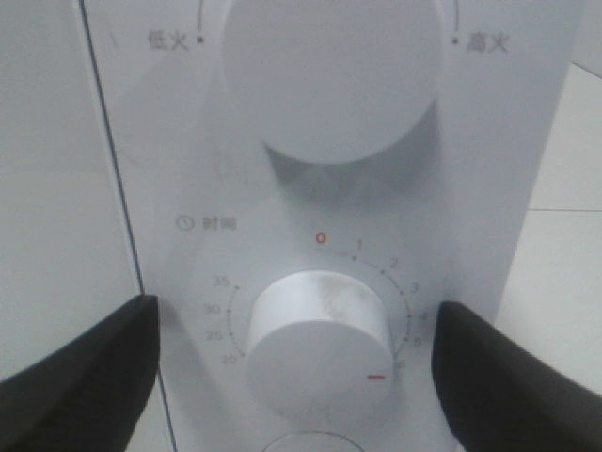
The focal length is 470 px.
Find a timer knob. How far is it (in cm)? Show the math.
Location: (314, 339)
Edge pixels: (247, 342), (390, 342)
Apparent size = 390 - 247 = 143 px
Real size: about 3.4 cm
Depth = focal length * real size / apparent size = 470 * 3.4 / 143 = 11.2 cm
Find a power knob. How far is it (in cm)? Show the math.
Location: (330, 75)
Edge pixels: (226, 82), (435, 82)
Apparent size = 435 - 226 = 209 px
Real size: about 3.5 cm
Depth = focal length * real size / apparent size = 470 * 3.5 / 209 = 7.9 cm
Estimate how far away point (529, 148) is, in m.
0.101
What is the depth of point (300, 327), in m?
0.107
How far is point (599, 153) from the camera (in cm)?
49.9
